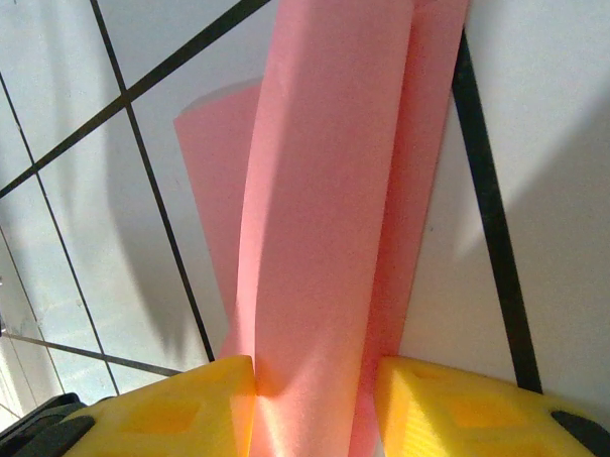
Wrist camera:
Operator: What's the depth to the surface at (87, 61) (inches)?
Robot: 5.3in
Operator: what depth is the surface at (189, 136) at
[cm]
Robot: 11.1cm
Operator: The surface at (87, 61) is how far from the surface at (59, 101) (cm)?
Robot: 3.1cm
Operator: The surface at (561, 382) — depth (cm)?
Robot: 6.7cm
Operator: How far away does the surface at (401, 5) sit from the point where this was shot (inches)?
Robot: 2.5in
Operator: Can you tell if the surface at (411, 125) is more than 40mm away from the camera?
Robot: yes
